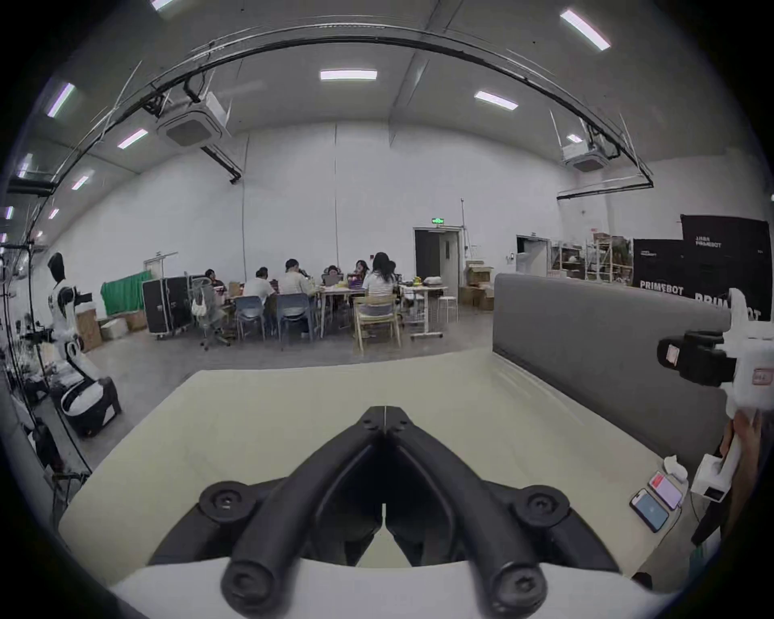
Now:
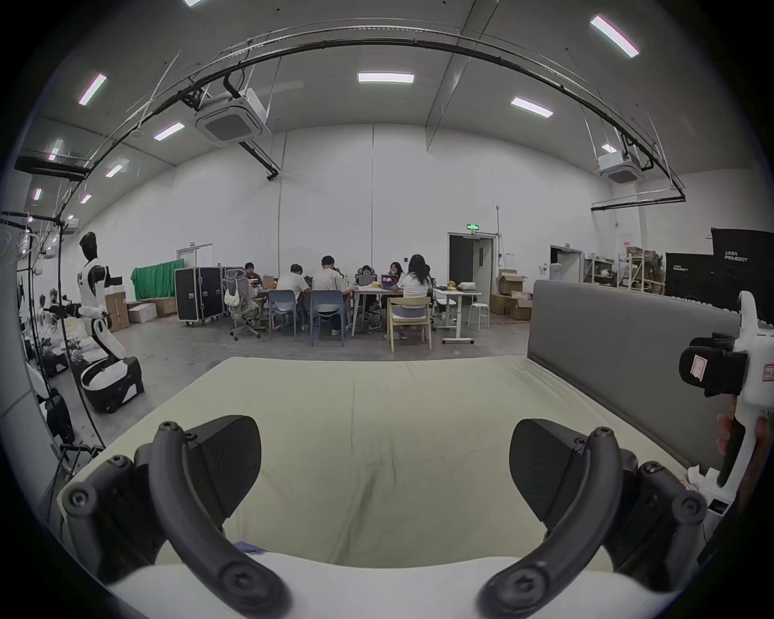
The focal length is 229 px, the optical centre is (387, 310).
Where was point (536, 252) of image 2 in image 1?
[502, 242]
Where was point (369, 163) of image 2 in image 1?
[332, 162]
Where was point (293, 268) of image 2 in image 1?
[258, 273]
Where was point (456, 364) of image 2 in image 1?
[420, 362]
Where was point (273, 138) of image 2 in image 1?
[235, 140]
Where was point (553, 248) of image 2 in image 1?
[519, 237]
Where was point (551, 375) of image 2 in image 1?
[516, 368]
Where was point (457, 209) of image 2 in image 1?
[421, 204]
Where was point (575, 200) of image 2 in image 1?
[540, 190]
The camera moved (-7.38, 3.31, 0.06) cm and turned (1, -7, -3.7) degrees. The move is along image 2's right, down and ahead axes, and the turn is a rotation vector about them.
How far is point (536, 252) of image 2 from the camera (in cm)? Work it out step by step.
Match in image 1: (502, 242)
Lens distortion: too large to triangulate
Estimated depth ≈ 620.2 cm
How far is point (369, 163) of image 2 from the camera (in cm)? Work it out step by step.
Match in image 1: (332, 162)
Lens distortion: too large to triangulate
Estimated depth ≈ 547.3 cm
